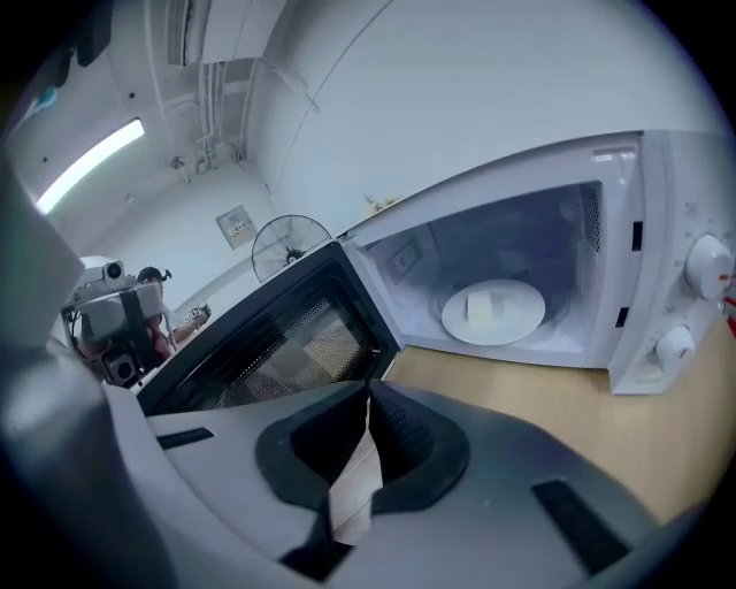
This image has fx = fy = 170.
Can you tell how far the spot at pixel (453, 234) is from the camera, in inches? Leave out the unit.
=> 15.0
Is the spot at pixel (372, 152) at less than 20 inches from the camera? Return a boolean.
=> false
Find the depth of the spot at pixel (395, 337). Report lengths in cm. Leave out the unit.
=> 30.5
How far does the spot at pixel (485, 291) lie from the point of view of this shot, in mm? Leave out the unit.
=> 238
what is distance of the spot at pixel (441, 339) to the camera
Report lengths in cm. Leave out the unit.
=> 25.8
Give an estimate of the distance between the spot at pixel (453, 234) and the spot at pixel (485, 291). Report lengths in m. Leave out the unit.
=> 0.201
